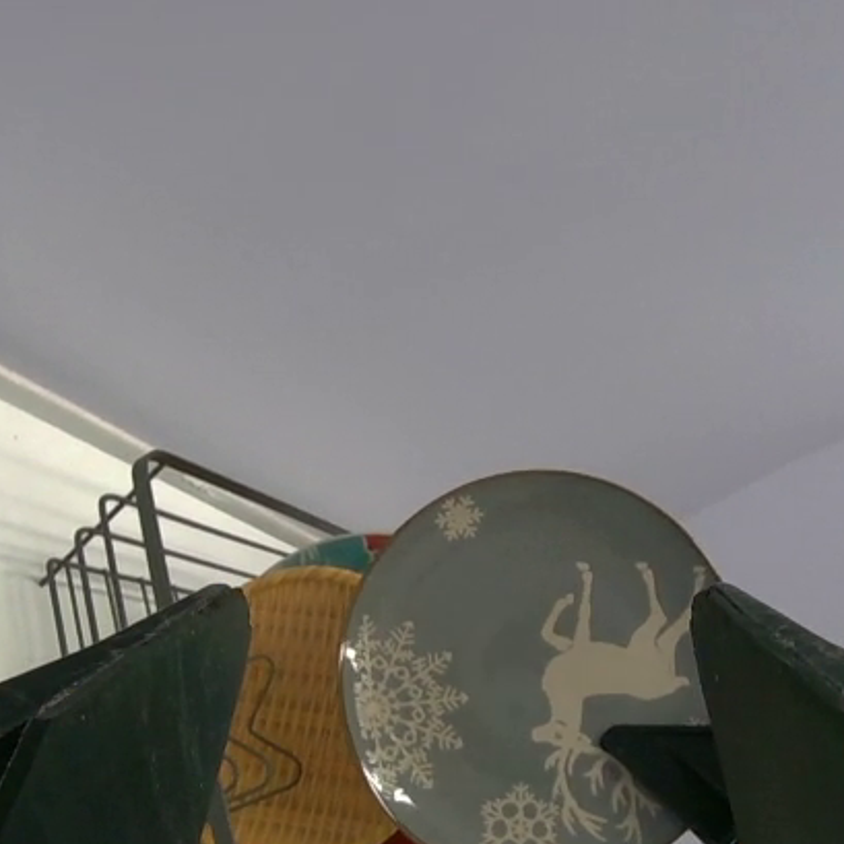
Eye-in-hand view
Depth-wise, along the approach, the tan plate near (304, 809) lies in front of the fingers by 7.2 centimeters.
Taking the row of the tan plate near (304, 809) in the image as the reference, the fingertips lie above it.
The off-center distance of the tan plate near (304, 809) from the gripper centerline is 10.5 centimeters left.
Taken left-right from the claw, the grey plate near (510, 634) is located 1.1 centimeters right.
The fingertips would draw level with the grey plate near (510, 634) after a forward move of 13.4 centimeters.
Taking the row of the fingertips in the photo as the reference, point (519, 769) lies below it.
